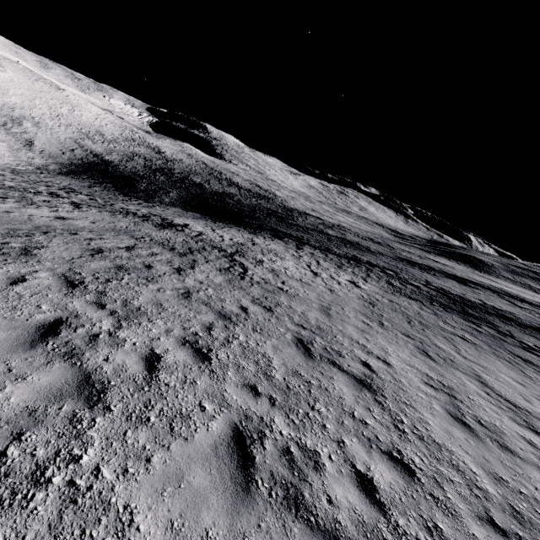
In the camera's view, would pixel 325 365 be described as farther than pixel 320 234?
No

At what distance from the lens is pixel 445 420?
6383 mm

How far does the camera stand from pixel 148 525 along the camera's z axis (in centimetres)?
272

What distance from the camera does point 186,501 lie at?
9.93ft

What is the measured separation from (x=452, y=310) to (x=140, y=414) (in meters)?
22.3

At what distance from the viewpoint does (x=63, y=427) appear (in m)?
3.39

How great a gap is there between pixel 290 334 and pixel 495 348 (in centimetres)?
1284

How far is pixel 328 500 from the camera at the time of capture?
11.7ft

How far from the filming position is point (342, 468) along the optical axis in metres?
4.14

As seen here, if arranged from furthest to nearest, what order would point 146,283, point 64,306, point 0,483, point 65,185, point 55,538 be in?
point 65,185 → point 146,283 → point 64,306 → point 0,483 → point 55,538

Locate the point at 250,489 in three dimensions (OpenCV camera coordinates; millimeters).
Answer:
(-248, 2751, 3379)

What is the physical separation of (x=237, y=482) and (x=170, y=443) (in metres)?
1.01

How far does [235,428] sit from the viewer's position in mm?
4211

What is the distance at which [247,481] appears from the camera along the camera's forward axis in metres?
3.47

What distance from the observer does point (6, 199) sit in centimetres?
1401

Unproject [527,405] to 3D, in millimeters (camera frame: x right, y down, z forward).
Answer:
(8436, 4432, 8836)

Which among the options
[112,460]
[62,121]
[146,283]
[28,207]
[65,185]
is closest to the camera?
[112,460]

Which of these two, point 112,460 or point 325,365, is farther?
point 325,365

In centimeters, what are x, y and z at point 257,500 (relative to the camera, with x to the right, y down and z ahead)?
(-15, 281, 328)

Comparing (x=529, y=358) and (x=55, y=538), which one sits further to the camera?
(x=529, y=358)

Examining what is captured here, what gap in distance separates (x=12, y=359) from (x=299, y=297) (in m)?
9.79

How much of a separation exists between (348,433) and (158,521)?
3386 millimetres

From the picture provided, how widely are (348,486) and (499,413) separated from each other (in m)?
6.62
